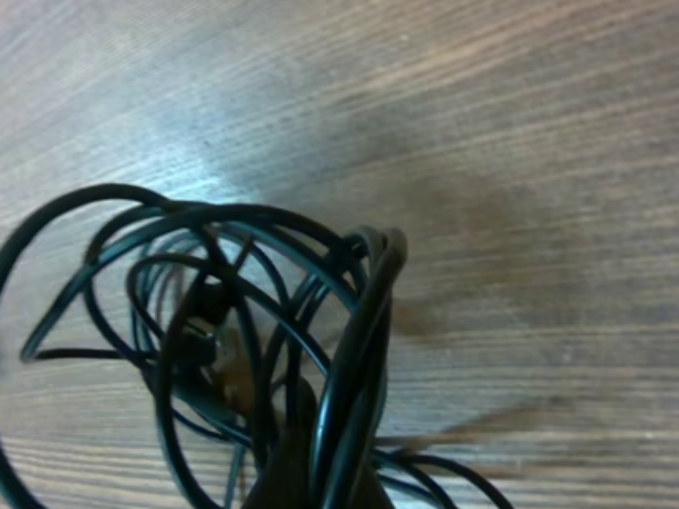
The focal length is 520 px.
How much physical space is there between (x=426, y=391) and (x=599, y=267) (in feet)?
0.23

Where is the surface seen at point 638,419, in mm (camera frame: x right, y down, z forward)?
(88, 49, 153)

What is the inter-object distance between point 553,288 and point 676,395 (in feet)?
0.14

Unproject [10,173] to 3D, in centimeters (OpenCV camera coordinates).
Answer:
(-19.6, -4.9, 29.7)

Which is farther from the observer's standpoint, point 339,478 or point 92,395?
point 92,395

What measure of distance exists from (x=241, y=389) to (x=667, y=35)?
189 mm

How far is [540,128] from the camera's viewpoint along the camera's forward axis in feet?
0.53

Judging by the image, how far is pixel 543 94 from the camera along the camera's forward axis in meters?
0.16

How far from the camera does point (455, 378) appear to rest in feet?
0.58

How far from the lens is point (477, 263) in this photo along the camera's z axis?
0.17m

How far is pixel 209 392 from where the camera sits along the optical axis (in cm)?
20.7

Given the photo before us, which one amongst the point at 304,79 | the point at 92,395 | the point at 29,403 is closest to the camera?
the point at 304,79

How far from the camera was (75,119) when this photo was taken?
26.6 cm

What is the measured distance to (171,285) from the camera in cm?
23.2

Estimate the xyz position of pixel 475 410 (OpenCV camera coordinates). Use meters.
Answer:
(0.046, 0.053, 0.175)

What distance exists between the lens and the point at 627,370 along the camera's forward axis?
15.3 centimetres

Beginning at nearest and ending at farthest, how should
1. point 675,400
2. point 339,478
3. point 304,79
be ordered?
point 339,478 → point 675,400 → point 304,79

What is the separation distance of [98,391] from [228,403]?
0.327 ft

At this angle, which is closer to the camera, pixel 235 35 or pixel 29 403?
pixel 235 35

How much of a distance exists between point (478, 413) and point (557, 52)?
0.12 meters

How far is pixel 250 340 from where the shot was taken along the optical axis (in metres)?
0.20

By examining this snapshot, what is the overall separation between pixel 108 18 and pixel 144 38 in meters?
0.03

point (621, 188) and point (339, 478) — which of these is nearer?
point (339, 478)
